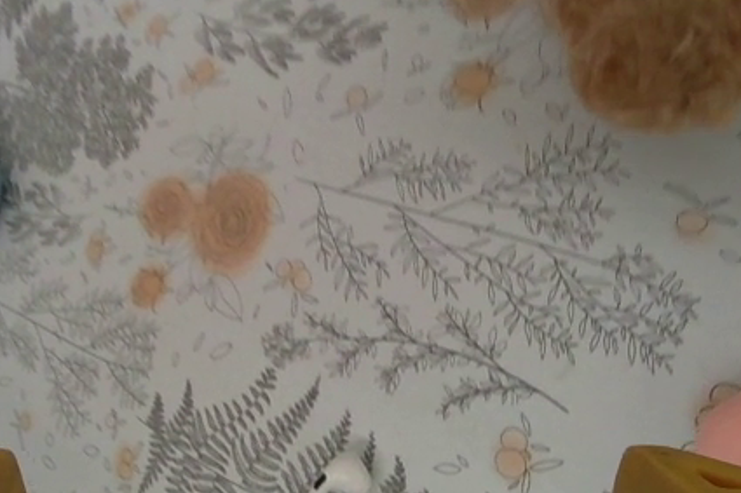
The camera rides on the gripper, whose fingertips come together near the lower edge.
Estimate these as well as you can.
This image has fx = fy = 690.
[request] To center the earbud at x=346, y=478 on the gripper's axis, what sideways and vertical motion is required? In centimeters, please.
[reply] 1.0 centimeters to the right / 11.2 centimeters down
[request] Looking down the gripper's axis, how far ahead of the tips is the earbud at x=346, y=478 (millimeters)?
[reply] 110 millimeters
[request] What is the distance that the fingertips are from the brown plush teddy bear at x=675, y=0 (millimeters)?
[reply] 138 millimeters
